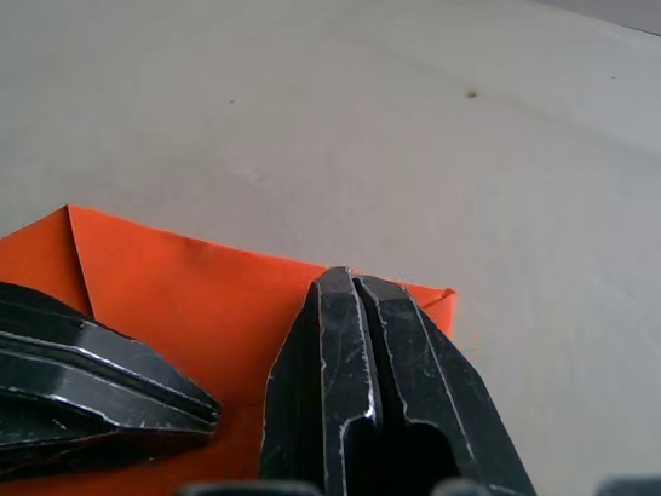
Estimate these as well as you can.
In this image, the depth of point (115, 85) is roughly 17.3 centimeters.
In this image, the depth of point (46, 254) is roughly 12.2 centimeters.
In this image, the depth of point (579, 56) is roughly 15.6 centimeters.
